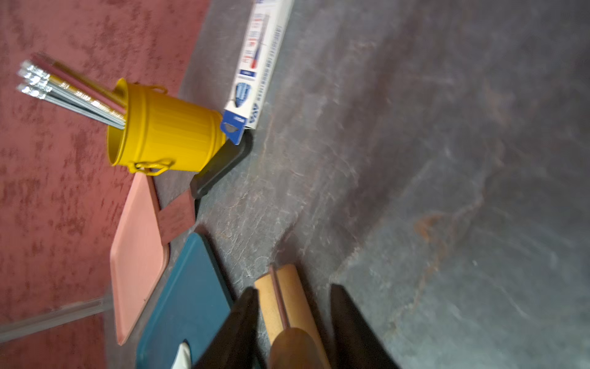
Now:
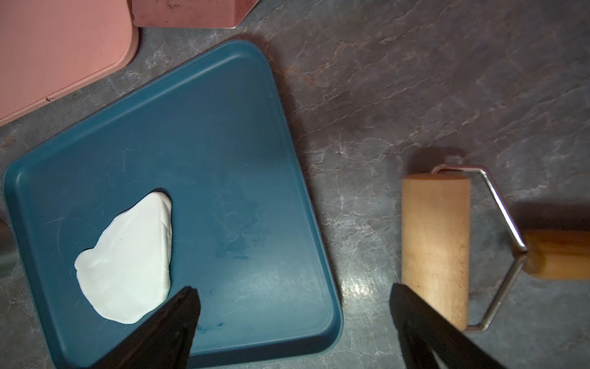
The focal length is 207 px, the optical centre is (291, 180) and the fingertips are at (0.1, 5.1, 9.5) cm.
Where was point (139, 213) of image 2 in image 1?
[177, 363]
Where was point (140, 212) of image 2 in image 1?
[177, 363]
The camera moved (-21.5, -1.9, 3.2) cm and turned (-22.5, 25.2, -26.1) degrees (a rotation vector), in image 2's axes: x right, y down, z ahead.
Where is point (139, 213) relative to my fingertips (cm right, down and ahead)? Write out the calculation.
Same point in image 1: (177, 363)
Lens distortion: small
Corrected for the turn = (177, 363) rotated by (22.5, -25.2, 26.1) degrees = (-20, 205)
Disparity in x = -20 - 139 = -159 px
Pixels from centre = -20 - 291 = -311 px
Depth = (focal length * move right - pixels from centre * move ahead) / disparity = (207 * (-21.5) - (-311) * 3.2) / (-159) = (-4450.5 - (-995.2)) / (-159) = -3455.3 / (-159) = 21.7 cm
Right of the camera ~ -15.9 cm
Down from the camera ~ 3.3 cm
Offset = (right, down, depth) - fingertips = (-15.9, 3.3, 21.7) - (0.1, 5.1, 9.5) = (-16.0, -1.8, 12.2) cm
If I closed now, would that point be between the fingertips? no
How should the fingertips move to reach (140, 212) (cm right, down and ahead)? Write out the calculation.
Same point in image 1: (177, 363)
Lens distortion: small
Corrected for the turn = (177, 363) rotated by (22.5, -25.2, 26.1) degrees = (-20, 205)
Disparity in x = -20 - 140 = -160 px
Pixels from centre = -20 - 291 = -311 px
Depth = (focal length * move right - pixels from centre * move ahead) / disparity = (207 * (-21.5) - (-311) * 3.2) / (-160) = (-4450.5 - (-995.2)) / (-160) = -3455.3 / (-160) = 21.6 cm
Right of the camera ~ -15.8 cm
Down from the camera ~ 3.1 cm
Offset = (right, down, depth) - fingertips = (-15.8, 3.1, 21.6) - (0.1, 5.1, 9.5) = (-15.9, -2.0, 12.1) cm
If I closed now, would that point be between the fingertips? no
